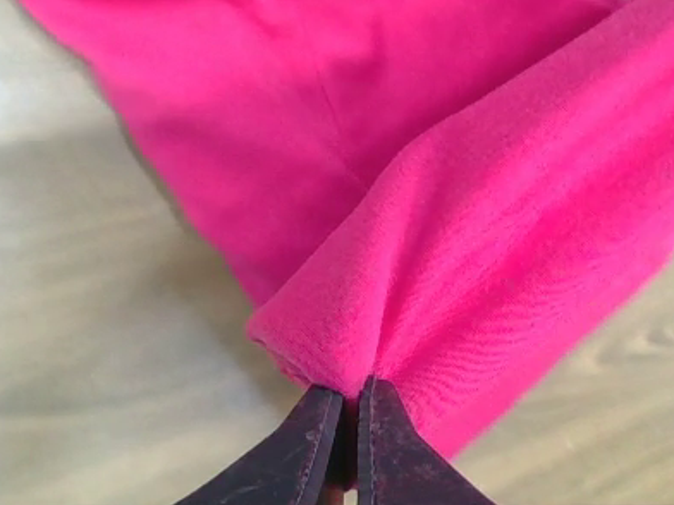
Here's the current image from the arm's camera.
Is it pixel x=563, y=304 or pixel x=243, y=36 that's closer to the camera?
Pixel x=563, y=304
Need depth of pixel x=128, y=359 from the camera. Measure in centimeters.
23.5 cm
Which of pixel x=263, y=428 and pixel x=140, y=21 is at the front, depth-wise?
Pixel x=140, y=21
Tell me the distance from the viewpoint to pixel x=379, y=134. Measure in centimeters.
26.2 cm
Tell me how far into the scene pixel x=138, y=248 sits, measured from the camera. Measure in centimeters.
23.2 cm
